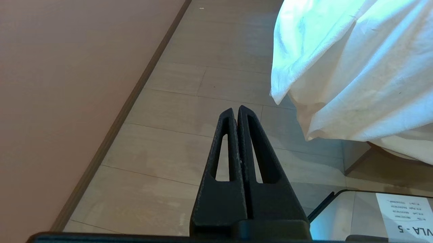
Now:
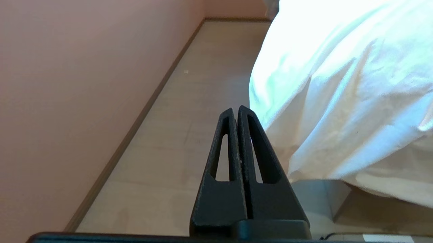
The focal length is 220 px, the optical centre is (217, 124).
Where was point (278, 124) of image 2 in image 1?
[306, 78]
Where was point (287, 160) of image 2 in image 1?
[309, 118]
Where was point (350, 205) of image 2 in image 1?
[365, 162]
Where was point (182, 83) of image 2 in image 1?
[197, 21]
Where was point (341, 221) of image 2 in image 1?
[353, 174]
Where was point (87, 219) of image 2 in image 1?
[107, 158]
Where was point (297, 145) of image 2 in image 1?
[323, 102]
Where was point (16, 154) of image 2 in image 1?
[32, 97]
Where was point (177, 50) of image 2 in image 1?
out of view
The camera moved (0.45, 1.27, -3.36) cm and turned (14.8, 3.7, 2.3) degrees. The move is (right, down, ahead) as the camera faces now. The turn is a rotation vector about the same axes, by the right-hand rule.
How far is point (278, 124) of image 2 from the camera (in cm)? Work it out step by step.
Same point in image 1: (306, 78)
Lens distortion: small
With the camera's turn undone = (306, 78) rotated by (-14.8, -3.7, -2.3) degrees = (287, 133)
Parallax in x = 287 − 278 = 9 px, too small to triangulate
Depth ≈ 37.0 cm
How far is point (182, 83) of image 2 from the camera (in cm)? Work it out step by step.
Same point in image 1: (197, 21)
Lens distortion: small
With the camera's turn undone = (197, 21) rotated by (-14.8, -3.7, -2.3) degrees = (182, 85)
Parallax in y = 85 − 83 = 2 px, too small to triangulate
Depth ≈ 150.7 cm
